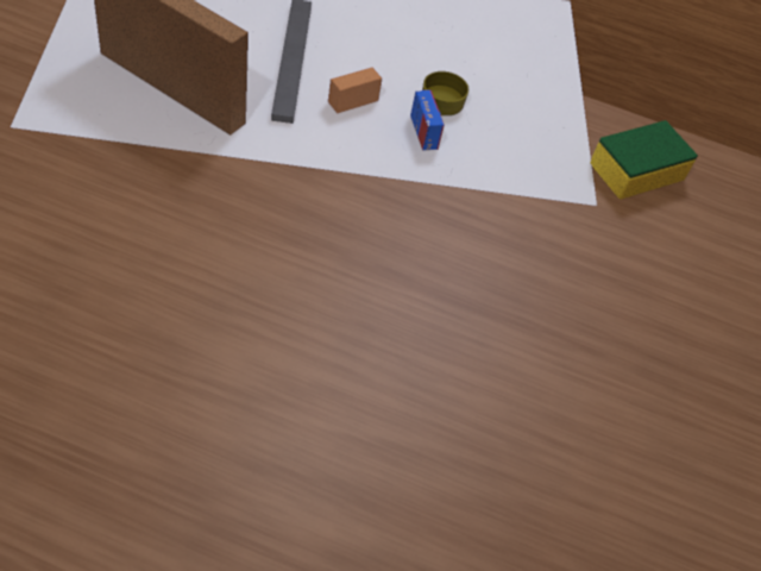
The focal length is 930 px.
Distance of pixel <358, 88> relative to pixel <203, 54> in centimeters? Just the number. 17.7
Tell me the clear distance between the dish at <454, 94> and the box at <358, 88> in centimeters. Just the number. 4.9
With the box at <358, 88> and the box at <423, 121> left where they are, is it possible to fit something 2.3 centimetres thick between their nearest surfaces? Yes.
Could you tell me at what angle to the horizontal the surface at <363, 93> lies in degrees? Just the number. 90
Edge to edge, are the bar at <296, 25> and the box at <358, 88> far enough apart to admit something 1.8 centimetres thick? Yes.
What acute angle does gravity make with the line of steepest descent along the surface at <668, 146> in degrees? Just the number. 90
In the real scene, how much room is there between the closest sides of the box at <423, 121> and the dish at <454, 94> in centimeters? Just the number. 0.8
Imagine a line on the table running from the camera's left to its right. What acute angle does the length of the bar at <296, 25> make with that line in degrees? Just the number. 87
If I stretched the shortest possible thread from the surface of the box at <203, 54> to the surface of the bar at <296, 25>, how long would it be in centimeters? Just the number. 2.8
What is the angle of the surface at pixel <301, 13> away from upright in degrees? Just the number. 90
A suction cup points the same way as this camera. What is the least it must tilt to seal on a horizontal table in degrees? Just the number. 39
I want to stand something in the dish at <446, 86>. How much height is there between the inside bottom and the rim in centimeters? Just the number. 1.9
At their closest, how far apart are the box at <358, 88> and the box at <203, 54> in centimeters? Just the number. 9.9
